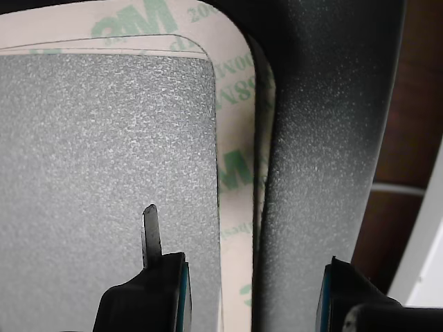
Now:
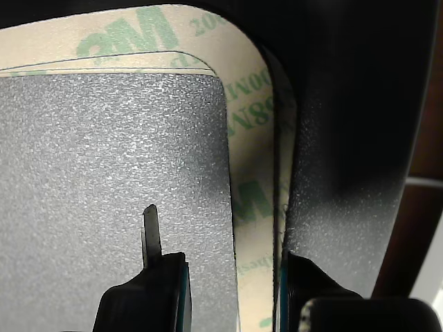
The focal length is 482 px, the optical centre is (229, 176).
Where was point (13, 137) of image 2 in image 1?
[26, 111]
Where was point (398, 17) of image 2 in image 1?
[368, 14]
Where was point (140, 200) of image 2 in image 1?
[137, 172]
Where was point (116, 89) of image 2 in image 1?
[122, 70]
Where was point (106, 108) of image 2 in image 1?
[112, 87]
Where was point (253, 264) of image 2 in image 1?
[235, 230]
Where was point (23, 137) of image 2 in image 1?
[35, 111]
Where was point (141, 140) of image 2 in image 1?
[141, 117]
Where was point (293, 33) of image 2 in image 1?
[275, 26]
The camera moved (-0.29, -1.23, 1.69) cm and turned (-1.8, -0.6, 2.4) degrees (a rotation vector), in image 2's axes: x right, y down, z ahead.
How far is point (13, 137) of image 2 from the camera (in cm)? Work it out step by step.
In image 1: (26, 111)
Lens distortion: too large to triangulate
Depth by eye: about 13.3 cm
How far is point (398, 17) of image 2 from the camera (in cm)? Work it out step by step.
In image 1: (368, 14)
Lens distortion: too large to triangulate
Depth by eye: about 10.5 cm
